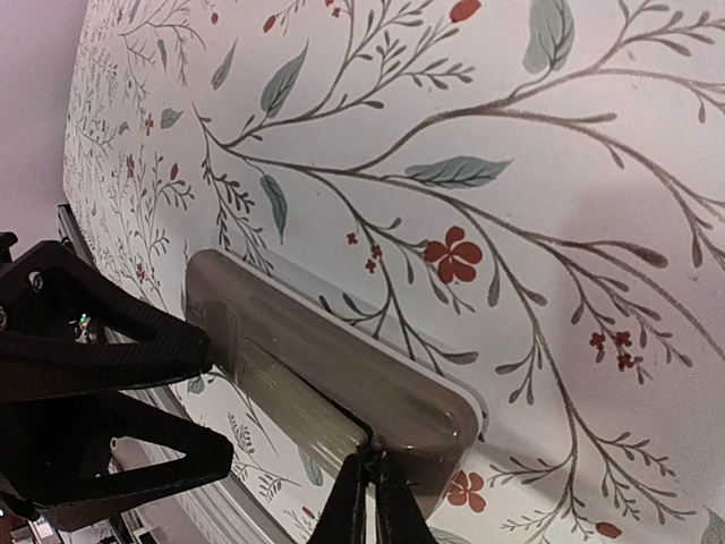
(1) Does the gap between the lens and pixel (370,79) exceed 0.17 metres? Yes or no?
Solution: No
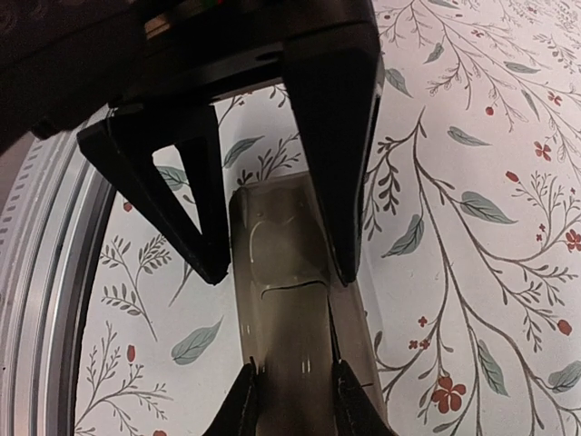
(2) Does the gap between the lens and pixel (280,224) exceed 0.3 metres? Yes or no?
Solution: No
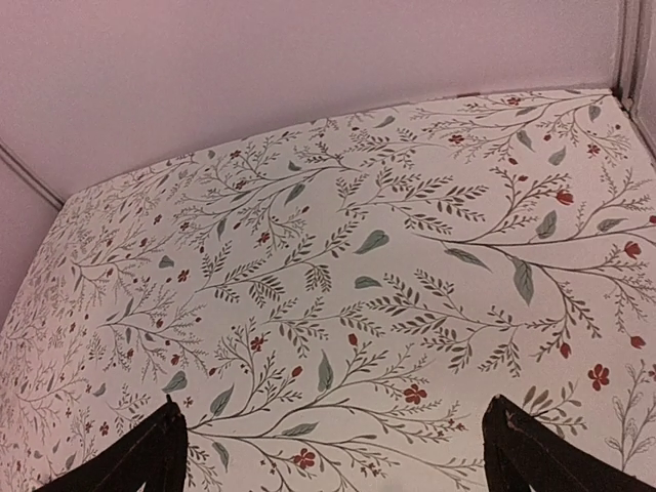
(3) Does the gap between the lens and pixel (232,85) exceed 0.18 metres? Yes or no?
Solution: Yes
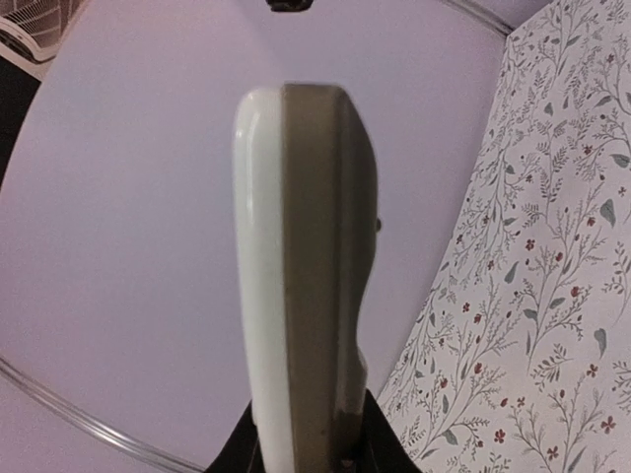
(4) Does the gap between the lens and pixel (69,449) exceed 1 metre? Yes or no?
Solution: No
